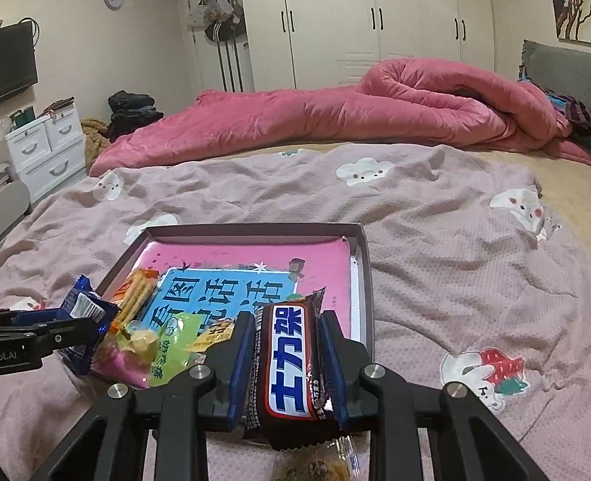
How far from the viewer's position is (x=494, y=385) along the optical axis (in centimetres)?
16.1

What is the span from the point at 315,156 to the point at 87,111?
2.081 metres

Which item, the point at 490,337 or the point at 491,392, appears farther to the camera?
the point at 490,337

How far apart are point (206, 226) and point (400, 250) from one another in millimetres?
244

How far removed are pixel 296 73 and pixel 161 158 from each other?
6.858 ft

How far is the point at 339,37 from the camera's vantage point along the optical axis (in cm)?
194.8

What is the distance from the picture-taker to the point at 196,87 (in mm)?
2939

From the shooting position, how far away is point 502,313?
0.682ft

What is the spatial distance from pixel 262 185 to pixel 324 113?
35.8 cm

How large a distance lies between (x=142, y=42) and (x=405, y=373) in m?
3.120

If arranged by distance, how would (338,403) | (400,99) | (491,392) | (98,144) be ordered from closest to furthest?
(338,403)
(491,392)
(400,99)
(98,144)

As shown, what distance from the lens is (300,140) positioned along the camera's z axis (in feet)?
2.322

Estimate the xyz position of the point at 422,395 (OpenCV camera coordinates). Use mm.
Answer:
(38, 46, 67)

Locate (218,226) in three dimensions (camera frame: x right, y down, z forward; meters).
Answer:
(-0.099, -0.019, 0.348)

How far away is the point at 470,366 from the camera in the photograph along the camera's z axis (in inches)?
7.49

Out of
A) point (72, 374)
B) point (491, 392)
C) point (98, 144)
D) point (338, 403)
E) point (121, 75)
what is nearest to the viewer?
point (338, 403)

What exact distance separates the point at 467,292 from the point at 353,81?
8.206ft

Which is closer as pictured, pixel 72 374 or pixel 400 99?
pixel 72 374

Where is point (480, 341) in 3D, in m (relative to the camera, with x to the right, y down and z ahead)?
(0.176, 0.094, 0.205)

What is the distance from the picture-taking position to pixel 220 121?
0.705m

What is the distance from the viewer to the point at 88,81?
1.422 metres

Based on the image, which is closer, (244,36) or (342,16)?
(342,16)

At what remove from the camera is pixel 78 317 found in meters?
0.156
